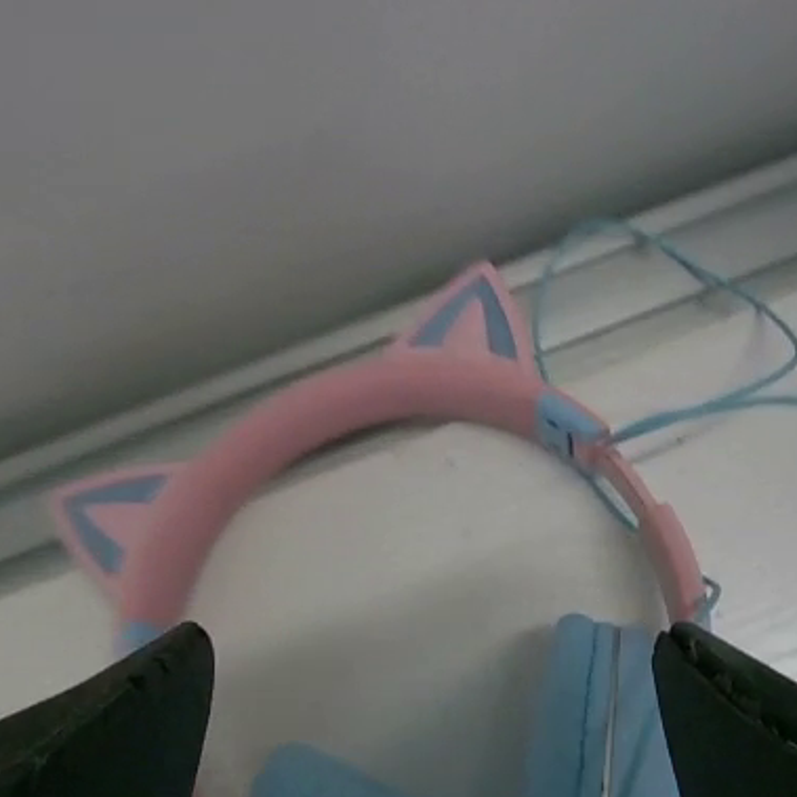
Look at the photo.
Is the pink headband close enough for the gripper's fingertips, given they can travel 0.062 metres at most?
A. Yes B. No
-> B. No
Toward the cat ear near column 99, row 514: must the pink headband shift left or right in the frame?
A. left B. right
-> A. left
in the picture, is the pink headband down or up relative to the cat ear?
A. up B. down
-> A. up
